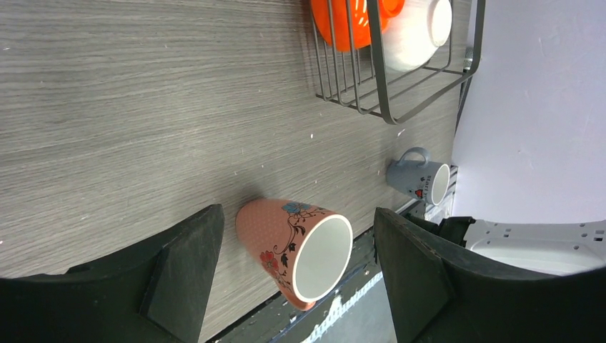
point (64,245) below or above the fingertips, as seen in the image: below
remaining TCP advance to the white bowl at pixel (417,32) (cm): 27
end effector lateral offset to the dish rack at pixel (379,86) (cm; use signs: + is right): 7
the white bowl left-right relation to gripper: right
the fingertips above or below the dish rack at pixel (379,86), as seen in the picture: below
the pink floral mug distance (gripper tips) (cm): 11
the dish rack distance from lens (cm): 26
